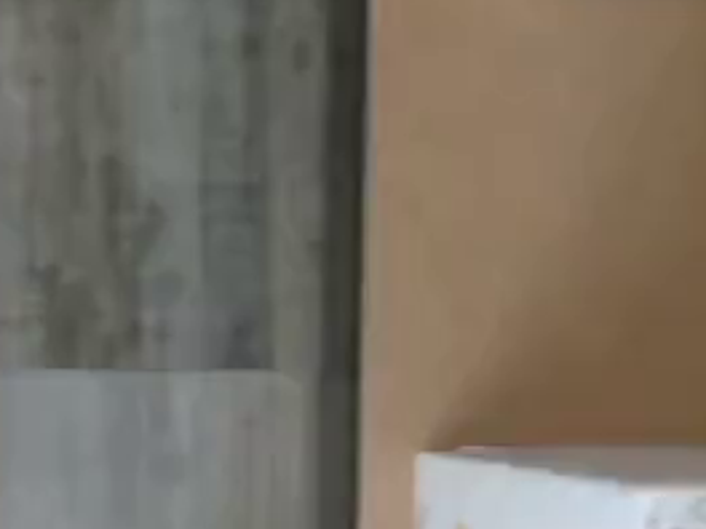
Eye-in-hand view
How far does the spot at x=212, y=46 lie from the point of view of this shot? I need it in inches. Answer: approximately 18.6 inches
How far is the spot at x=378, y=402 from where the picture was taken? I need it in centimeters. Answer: approximately 39.4 centimeters
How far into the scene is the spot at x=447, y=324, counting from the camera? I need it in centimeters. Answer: approximately 39.7 centimeters
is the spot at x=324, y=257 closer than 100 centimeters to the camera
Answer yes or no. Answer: yes
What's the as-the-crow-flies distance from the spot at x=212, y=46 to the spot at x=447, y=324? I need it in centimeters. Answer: approximately 12.6 centimeters
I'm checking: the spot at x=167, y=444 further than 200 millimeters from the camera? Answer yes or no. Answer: yes
